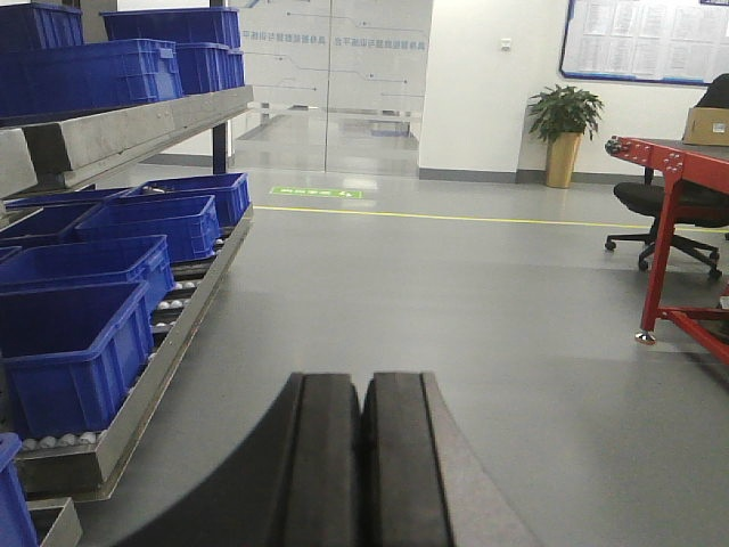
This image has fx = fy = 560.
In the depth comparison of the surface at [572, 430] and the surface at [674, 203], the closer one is the surface at [572, 430].
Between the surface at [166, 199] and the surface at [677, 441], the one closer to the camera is the surface at [677, 441].
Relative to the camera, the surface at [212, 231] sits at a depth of 2.10 m.
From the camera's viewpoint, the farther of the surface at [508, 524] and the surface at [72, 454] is the surface at [72, 454].
